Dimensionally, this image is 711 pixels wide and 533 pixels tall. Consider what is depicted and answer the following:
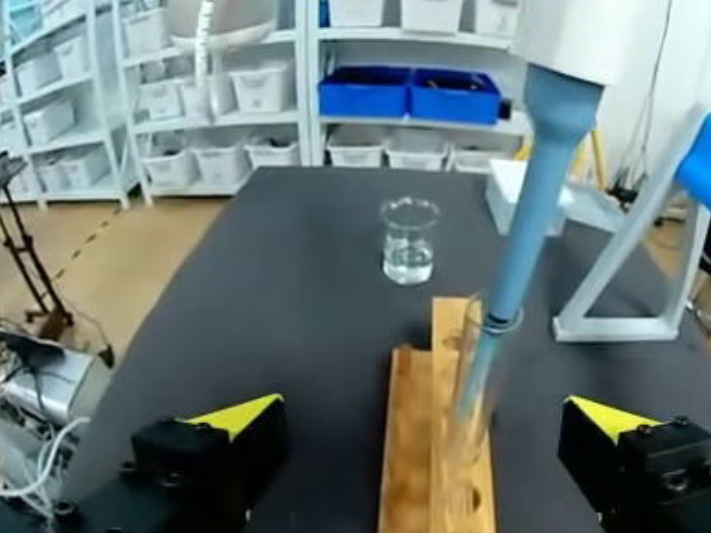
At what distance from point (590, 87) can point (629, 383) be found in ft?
1.186

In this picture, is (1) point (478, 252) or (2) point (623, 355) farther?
(1) point (478, 252)

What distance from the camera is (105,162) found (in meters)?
2.491

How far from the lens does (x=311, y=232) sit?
551 millimetres

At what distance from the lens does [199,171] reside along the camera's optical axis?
7.292 feet

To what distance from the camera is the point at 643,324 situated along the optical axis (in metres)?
0.348

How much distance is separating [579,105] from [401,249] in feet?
1.155

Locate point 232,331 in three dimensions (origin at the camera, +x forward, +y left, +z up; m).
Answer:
(0.405, 0.136, -0.070)

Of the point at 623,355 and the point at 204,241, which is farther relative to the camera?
the point at 204,241

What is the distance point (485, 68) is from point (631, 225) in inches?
81.90

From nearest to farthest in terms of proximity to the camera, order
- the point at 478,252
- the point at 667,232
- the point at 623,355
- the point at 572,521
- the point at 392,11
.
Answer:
1. the point at 572,521
2. the point at 623,355
3. the point at 478,252
4. the point at 392,11
5. the point at 667,232

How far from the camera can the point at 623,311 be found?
0.386m

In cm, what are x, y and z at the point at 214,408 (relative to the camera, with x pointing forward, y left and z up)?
(32.9, 13.6, -13.0)

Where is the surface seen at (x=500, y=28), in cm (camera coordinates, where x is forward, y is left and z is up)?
(138.6, -59.0, 105.6)

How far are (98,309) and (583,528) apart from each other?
6.455ft

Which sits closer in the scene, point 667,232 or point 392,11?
point 392,11

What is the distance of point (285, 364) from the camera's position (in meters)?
0.368

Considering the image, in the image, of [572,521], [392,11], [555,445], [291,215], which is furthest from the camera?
[392,11]

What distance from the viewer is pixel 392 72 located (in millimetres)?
2035

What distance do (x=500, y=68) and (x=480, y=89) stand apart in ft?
1.096

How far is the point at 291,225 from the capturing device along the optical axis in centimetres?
57.0

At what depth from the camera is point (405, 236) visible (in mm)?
409

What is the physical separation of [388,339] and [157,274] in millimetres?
1705
